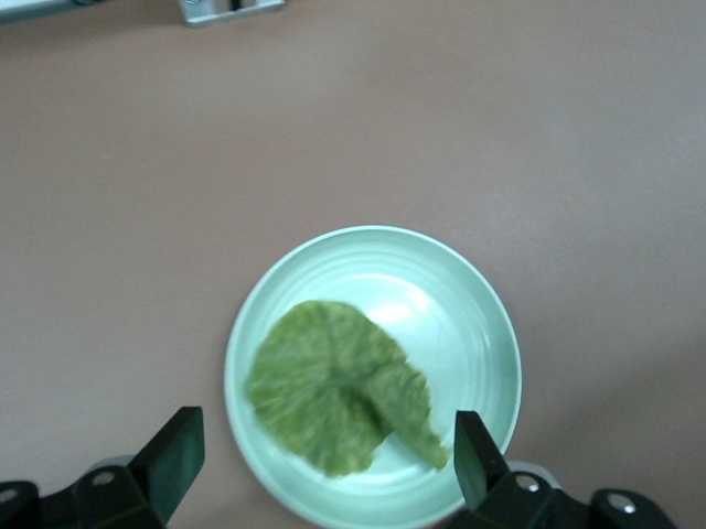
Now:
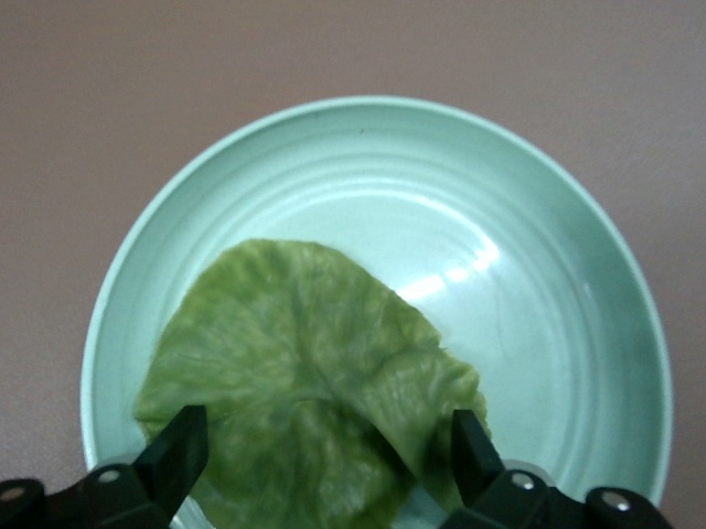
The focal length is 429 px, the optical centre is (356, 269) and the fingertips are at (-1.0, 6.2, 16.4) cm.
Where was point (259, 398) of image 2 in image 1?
[309, 384]
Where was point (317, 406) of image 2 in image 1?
[340, 390]
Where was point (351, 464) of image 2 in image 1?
[355, 421]
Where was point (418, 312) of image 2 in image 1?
[395, 342]
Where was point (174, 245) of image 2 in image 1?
[266, 300]
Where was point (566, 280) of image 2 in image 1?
[475, 328]
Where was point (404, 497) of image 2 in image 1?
[382, 439]
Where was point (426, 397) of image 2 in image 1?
[398, 387]
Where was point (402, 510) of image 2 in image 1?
[379, 448]
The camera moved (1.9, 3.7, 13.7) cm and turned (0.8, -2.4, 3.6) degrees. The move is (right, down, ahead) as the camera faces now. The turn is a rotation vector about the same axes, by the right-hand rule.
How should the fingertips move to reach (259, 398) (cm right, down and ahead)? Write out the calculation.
Match in image 1: (309, 384)
Lens distortion: small
Corrected for the turn = (309, 384) rotated by (-0.8, 2.4, -3.6) degrees = (334, 392)
Parallax in x = 334 - 259 = 75 px
Pixels from centre = 334 - 356 = -22 px
Depth = (focal length * move right - pixels from centre * move ahead) / parallax = (429 * 1.9 - (-22) * 13.7) / 75 = (815.1 - (-301.4)) / 75 = 1116.5 / 75 = 14.9 cm
Right of the camera = (x - centre x) * depth / focal length = (259 - 356) * 14.9 / 429 = -3.4 cm
Down from the camera = (y - centre y) * depth / focal length = (398 - 269) * 14.9 / 429 = 4.5 cm
Offset = (right, down, depth) - fingertips = (-3.4, 4.5, 14.9) - (-1.0, 6.2, 16.4) = (-2.4, -1.7, -1.5) cm
Between the fingers? no
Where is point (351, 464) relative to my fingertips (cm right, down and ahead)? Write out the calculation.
Match in image 1: (355, 421)
Lens distortion: small
Corrected for the turn = (355, 421) rotated by (-0.8, 2.4, -3.6) degrees = (383, 427)
Parallax in y = 427 - 464 = -37 px
Pixels from centre = 427 - 269 = 158 px
Depth = (focal length * move down - pixels from centre * move ahead) / parallax = (429 * 3.7 - 158 * 13.7) / (-37) = (1587.3 - 2164.6) / (-37) = -577.3 / (-37) = 15.6 cm
Right of the camera = (x - centre x) * depth / focal length = (351 - 356) * 15.6 / 429 = -0.2 cm
Down from the camera = (y - centre y) * depth / focal length = (464 - 269) * 15.6 / 429 = 7.1 cm
Offset = (right, down, depth) - fingertips = (-0.2, 7.1, 15.6) - (-1.0, 6.2, 16.4) = (0.8, 0.9, -0.8) cm
Between the fingers? yes
